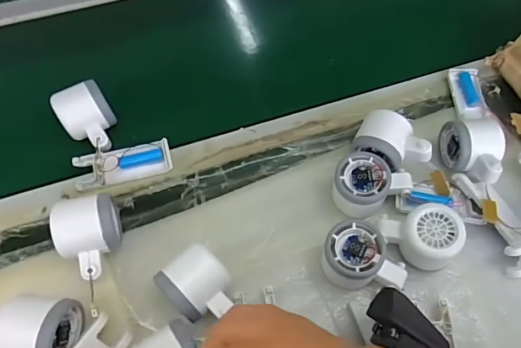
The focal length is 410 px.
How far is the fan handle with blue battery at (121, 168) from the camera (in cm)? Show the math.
Endpoints: (75, 183), (172, 163)
Actual span ≈ 11.5 cm
Apparent span = √((172 − 75)² + (183 − 163)²) = 99 px
Distance = focal length × actual span / apparent span = 410 × 11.5 / 99 = 47.6 cm
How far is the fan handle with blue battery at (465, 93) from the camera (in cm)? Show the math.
Endpoints: (460, 68), (473, 119)
Actual span ≈ 6.8 cm
Apparent span = √((473 − 460)² + (119 − 68)²) = 53 px
Distance = focal length × actual span / apparent span = 410 × 6.8 / 53 = 52.6 cm
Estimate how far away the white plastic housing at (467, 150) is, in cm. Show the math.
Endpoints: (438, 147), (506, 147)
Actual span ≈ 7.7 cm
Apparent span = 506 − 438 = 68 px
Distance = focal length × actual span / apparent span = 410 × 7.7 / 68 = 46.4 cm
